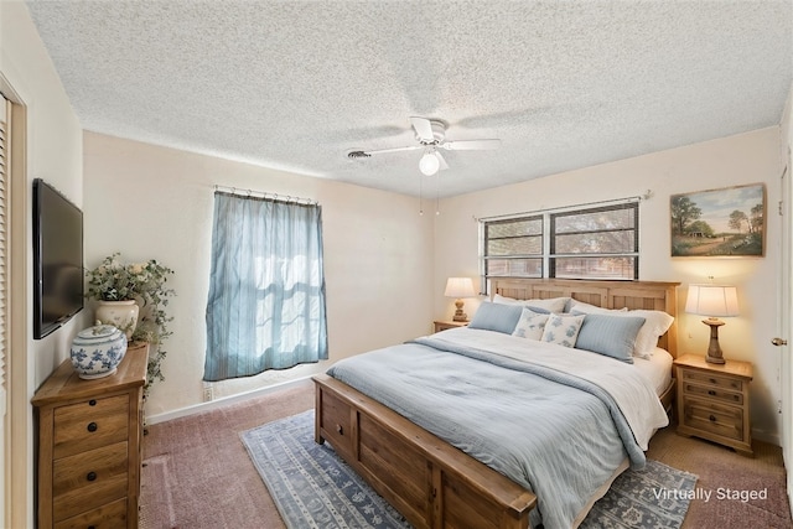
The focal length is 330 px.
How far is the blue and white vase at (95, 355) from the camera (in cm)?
165.6
